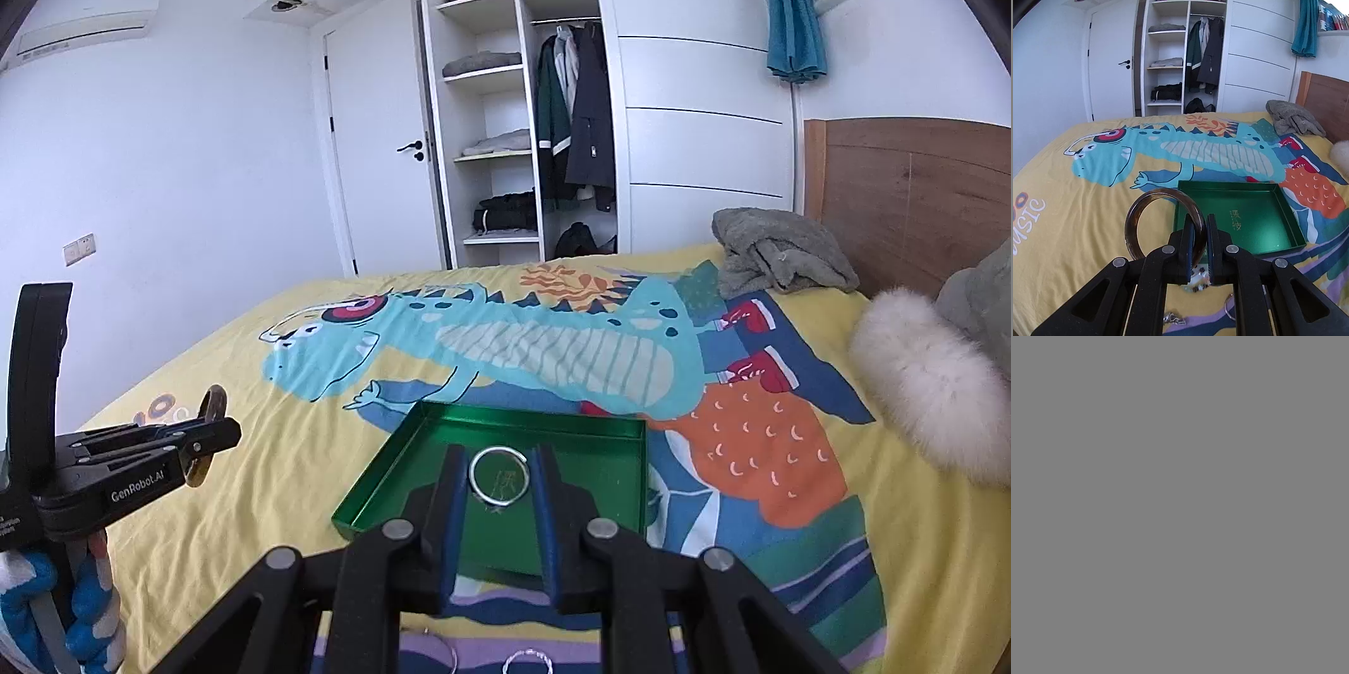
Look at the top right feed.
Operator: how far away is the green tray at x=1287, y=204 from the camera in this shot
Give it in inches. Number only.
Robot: 13.8
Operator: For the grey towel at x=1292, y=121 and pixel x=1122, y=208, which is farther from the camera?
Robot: grey towel at x=1292, y=121
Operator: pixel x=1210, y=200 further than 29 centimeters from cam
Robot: yes
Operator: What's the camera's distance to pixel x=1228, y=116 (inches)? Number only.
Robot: 41.9
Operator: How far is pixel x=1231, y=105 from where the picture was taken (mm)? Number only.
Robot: 1362
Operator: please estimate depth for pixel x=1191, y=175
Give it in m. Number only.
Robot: 0.498
